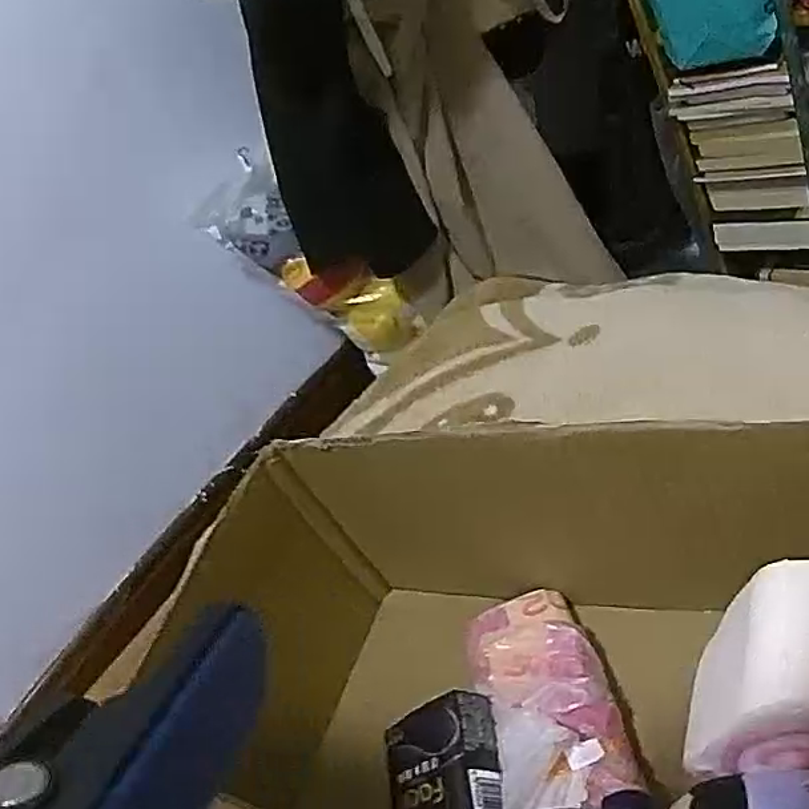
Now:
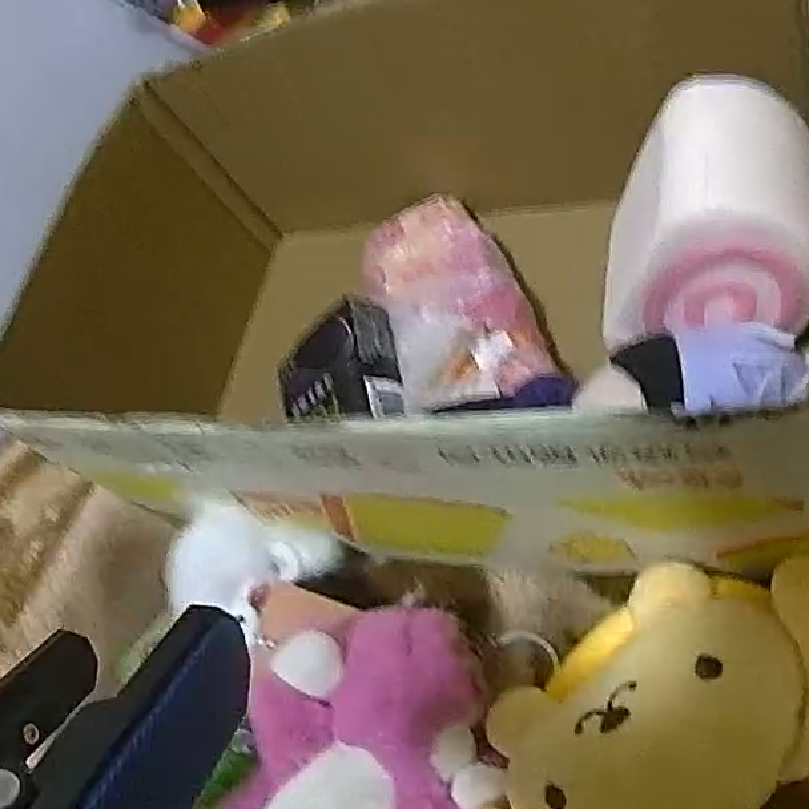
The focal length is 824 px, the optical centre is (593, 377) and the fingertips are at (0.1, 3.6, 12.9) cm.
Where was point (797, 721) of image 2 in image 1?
out of view
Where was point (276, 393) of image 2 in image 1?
[382, 755]
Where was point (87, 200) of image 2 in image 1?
[214, 555]
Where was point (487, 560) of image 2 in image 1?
out of view
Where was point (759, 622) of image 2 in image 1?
out of view
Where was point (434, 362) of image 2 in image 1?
[531, 760]
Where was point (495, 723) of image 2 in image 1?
out of view
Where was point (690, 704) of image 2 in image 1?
out of view
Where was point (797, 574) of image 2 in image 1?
out of view
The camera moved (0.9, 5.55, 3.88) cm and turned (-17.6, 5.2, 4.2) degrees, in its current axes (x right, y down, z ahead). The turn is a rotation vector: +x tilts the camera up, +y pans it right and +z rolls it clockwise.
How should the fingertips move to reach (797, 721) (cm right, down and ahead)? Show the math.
Same point in image 1: out of view, so can't triangulate
Depth ~ 17.2 cm
Right of the camera ~ 4.7 cm
Down from the camera ~ 7.8 cm
From the fingertips = (right, down, depth) - fingertips = (4.7, 7.8, 17.2) - (0.1, 3.6, 12.9) = (4.6, 4.2, 4.3) cm
Between the fingers? no
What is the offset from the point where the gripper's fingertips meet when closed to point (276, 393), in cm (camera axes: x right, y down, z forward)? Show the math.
Same point in image 1: (382, 755)
Lens distortion: too large to triangulate
Depth ~ 31.2 cm
Right of the camera ~ -12.7 cm
Down from the camera ~ 0.6 cm
From the fingertips = (right, down, depth) - fingertips = (-12.7, 0.6, 31.2) - (0.1, 3.6, 12.9) = (-12.8, -3.0, 18.3) cm
Between the fingers? no
